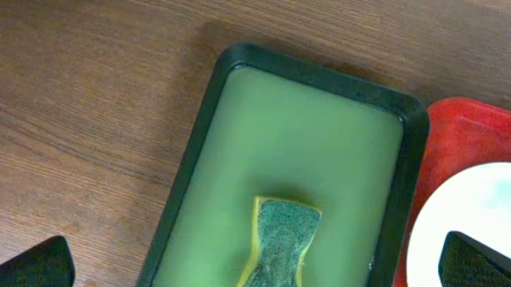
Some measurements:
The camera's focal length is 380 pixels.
Question: fingertips—the plate at x=503, y=202 distance? Tell me briefly.
Answer: Close to 0.335 metres.

Question: Is the tray at x=482, y=134 less than 0.6 metres from where the fingers end?
Answer: yes

